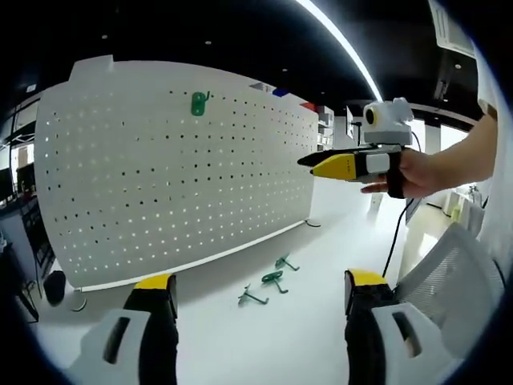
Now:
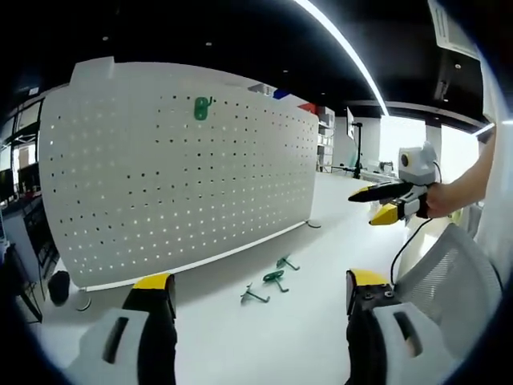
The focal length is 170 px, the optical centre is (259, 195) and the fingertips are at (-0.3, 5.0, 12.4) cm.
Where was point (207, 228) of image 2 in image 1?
[204, 227]
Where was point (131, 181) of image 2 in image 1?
[125, 178]
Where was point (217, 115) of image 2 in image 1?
[215, 111]
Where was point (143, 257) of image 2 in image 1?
[139, 257]
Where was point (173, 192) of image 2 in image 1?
[169, 189]
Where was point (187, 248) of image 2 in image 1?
[183, 247]
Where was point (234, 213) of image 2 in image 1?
[232, 212]
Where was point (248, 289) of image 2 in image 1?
[246, 290]
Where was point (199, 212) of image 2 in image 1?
[195, 210]
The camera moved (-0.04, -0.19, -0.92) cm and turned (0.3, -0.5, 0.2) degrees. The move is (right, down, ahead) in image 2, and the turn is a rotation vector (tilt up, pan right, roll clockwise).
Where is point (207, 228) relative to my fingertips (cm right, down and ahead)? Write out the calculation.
In image 1: (204, 227)
Lens distortion: small
Corrected for the turn = (204, 227) rotated by (-0.3, 0.5, -0.2) degrees = (206, 228)
Shift in x = 206 - 207 = -1 px, too small to triangulate
Depth ~ 33.3 cm
Right of the camera ~ -10.7 cm
Down from the camera ~ 6.8 cm
Offset = (right, down, depth) - fingertips = (-10.7, 6.8, 33.3) - (-0.3, 5.0, 12.4) = (-10.4, 1.8, 20.9) cm
Between the fingers? no
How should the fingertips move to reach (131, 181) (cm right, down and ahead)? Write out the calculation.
In image 1: (125, 178)
Lens distortion: too large to triangulate
Depth ~ 21.4 cm
Right of the camera ~ -20.5 cm
Down from the camera ~ -2.2 cm
Offset = (right, down, depth) - fingertips = (-20.5, -2.2, 21.4) - (-0.3, 5.0, 12.4) = (-20.2, -7.2, 9.0) cm
Between the fingers? no
